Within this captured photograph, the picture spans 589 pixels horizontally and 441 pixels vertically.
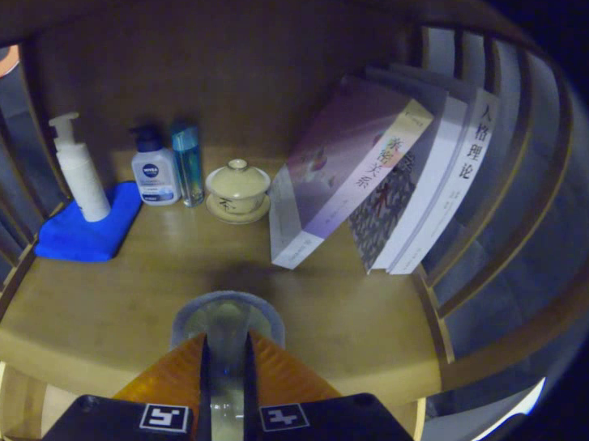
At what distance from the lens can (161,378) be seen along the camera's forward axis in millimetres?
73

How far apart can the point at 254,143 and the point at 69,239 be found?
0.936 feet

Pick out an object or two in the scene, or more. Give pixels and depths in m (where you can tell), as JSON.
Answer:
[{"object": "leaning books", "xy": [377, 180], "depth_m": 0.213}, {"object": "desk", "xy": [93, 317], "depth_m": 0.189}, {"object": "clear glass cup", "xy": [228, 317]}]

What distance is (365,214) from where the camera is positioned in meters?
0.32

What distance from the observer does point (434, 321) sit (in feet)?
0.80

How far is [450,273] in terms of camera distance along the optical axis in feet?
0.79

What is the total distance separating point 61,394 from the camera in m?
0.11

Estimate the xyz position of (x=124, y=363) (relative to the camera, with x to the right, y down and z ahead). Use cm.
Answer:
(-14.5, 15.2, 16.4)

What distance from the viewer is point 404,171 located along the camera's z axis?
22.9 cm

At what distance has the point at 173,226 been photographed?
0.32 meters

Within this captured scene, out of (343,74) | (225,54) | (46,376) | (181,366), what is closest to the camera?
(181,366)

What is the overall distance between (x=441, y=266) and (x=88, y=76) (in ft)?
1.63

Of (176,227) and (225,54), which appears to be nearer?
(225,54)

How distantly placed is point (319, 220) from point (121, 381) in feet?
0.83

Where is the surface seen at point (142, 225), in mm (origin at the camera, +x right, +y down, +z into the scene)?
(-200, 6, 306)

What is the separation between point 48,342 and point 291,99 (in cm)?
42.7

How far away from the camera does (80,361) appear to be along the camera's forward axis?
14.7 centimetres

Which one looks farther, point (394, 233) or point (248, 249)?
point (248, 249)
